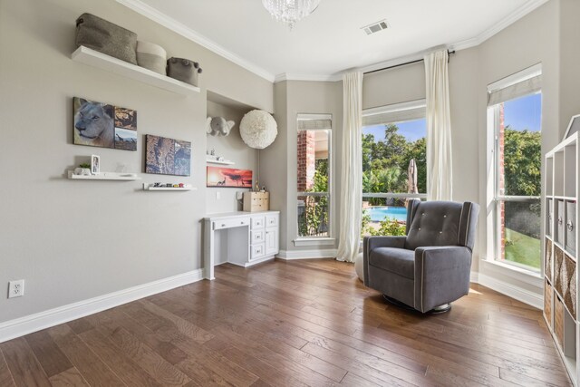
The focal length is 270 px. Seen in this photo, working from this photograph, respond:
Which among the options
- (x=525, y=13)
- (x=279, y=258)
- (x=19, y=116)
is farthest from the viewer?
(x=279, y=258)

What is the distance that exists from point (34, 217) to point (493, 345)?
358 centimetres

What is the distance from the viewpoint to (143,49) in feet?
8.50

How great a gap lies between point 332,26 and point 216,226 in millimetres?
2725

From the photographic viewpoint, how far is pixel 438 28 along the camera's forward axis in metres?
3.07

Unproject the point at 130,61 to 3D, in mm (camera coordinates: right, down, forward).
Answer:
(-1479, -1224, 2471)

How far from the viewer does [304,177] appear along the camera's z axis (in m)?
4.47

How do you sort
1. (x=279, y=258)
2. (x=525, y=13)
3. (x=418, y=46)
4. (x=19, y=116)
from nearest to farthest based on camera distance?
(x=19, y=116) → (x=525, y=13) → (x=418, y=46) → (x=279, y=258)

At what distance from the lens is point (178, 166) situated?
3.09 metres

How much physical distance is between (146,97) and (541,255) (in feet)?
14.3

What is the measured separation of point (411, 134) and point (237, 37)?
2697 millimetres

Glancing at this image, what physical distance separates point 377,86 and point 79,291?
14.2 feet

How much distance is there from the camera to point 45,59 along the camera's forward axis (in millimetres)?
2135

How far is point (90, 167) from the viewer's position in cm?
233

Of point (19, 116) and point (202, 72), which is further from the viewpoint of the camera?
point (202, 72)

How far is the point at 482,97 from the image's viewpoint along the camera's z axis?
3215 millimetres

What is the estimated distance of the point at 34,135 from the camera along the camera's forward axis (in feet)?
6.82

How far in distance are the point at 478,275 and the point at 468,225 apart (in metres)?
1.19

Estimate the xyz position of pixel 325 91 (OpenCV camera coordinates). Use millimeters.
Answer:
(589, -1685, 4395)

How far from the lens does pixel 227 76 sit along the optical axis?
368 cm

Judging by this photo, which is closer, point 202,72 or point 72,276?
point 72,276

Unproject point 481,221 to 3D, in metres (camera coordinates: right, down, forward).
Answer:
(2.32, 0.34, 3.23)

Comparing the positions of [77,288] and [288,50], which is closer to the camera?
[77,288]
